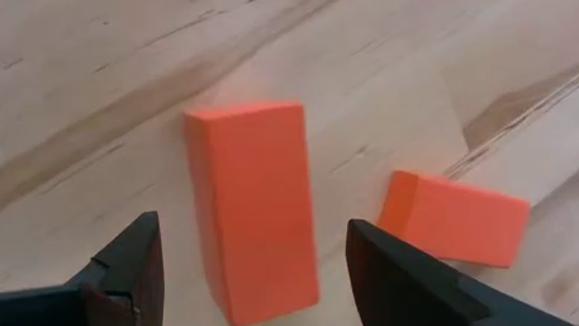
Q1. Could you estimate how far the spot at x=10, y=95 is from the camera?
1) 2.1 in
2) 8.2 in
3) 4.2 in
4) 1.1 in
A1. 3

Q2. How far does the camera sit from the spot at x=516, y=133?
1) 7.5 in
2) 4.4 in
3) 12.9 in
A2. 1

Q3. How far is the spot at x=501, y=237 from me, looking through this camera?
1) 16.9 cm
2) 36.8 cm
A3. 1

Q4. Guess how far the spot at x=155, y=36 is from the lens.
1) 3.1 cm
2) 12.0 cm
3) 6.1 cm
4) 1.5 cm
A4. 2

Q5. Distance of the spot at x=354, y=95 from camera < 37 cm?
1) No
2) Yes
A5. 2

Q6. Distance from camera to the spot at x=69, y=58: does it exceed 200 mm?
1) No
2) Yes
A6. 1

